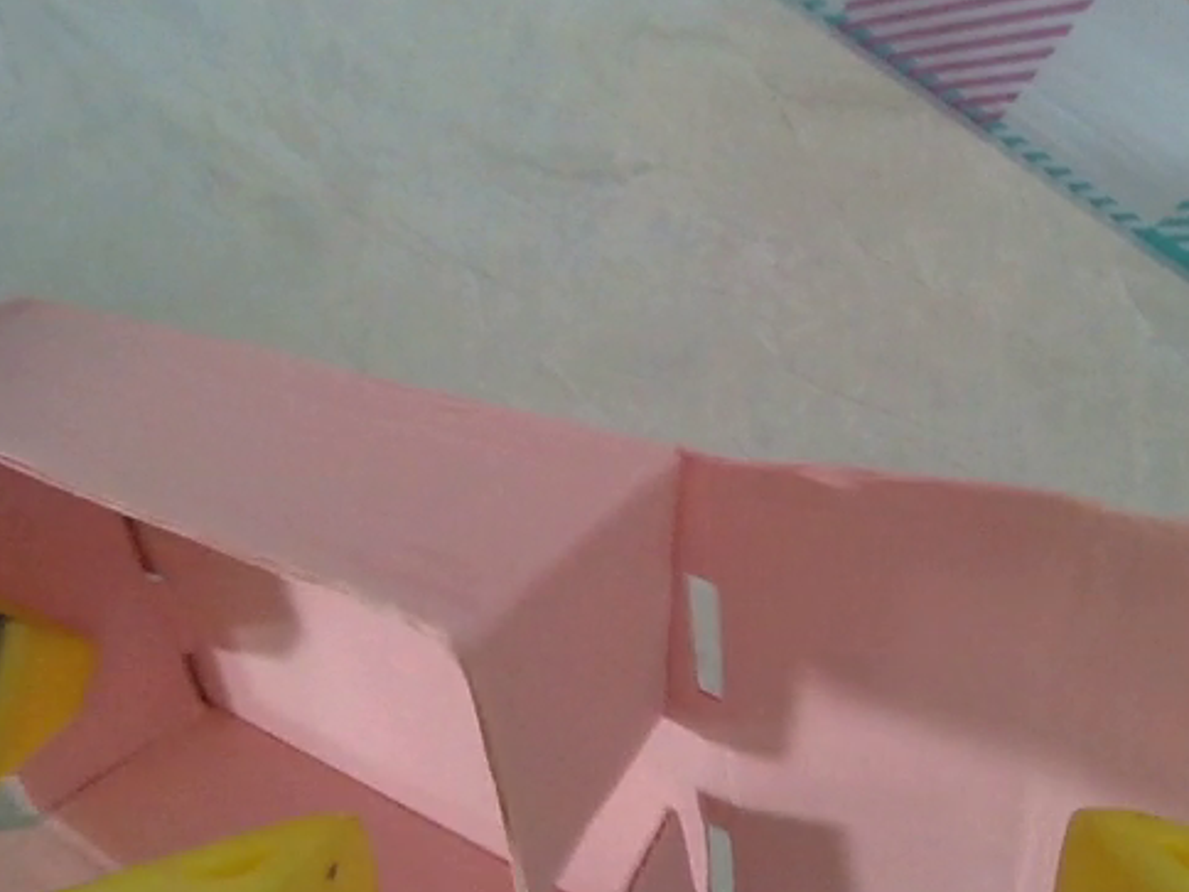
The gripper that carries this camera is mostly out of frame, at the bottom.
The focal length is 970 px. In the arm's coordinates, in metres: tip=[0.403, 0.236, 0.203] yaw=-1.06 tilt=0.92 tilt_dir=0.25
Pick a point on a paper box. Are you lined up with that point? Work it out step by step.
Paper box: pixel (676, 723)
Going straight down, the gripper lands at: (616, 884)
Error right in the picture ≈ 0.007 m
Error up in the picture ≈ 0.020 m
Picture right, in the arm's axes = (cos(yaw), sin(yaw)) = (cos(-1.06), sin(-1.06)) = (0.489, -0.872)
Picture up, in the arm's axes = (-sin(yaw), cos(yaw)) = (0.872, 0.489)
Move = error right * picture right + error up * picture up = 0.007 * (0.489, -0.872) + 0.020 * (0.872, 0.489) = (0.021, 0.004) m
Goal = tip + move = (0.403, 0.236) + (0.021, 0.004) = (0.424, 0.240) m
Distance to move = sqrt(0.021^2 + 0.004^2) = 0.021 m
Lined up (within 0.02 m)? 0.021 >= 0.02, so no
